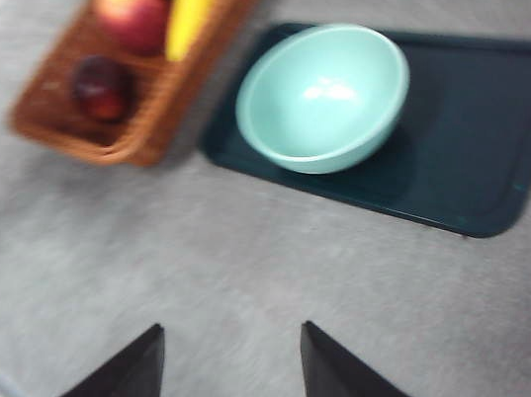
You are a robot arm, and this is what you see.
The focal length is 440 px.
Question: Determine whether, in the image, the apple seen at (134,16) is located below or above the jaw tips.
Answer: above

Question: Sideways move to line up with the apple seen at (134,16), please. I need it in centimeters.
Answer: 9.6 cm left

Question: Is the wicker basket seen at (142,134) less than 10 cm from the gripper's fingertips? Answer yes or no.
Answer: no

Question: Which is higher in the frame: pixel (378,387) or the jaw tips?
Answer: the jaw tips

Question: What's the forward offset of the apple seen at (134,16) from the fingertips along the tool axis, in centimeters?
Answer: 39.4 cm

